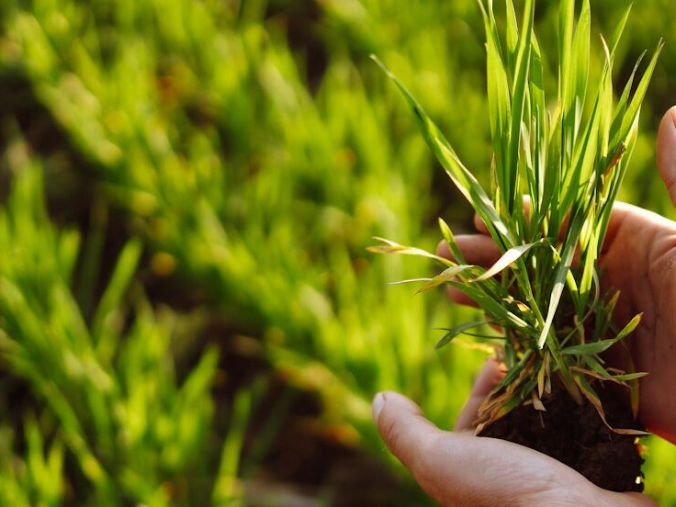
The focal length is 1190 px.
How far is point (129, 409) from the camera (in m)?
0.568
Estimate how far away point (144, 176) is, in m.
0.666
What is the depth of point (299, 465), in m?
0.640
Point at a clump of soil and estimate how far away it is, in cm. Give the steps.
Location: (580, 436)
Edges: (490, 422), (641, 453)
Apparent size = √((641 - 490)² + (453 - 422)²) = 154 px
Physical size ≈ 6.0 cm
Distance = focal length × physical size / apparent size = 1190 × 6.0 / 154 = 46.4 cm
